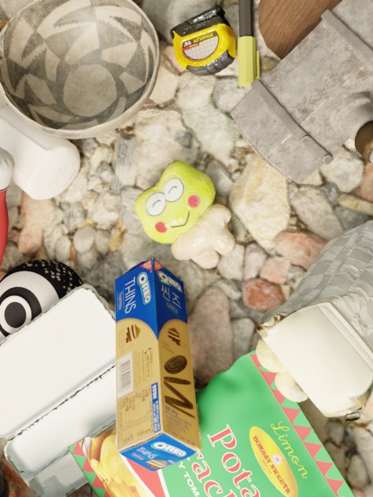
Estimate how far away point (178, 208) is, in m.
0.749
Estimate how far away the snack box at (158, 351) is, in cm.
71.4
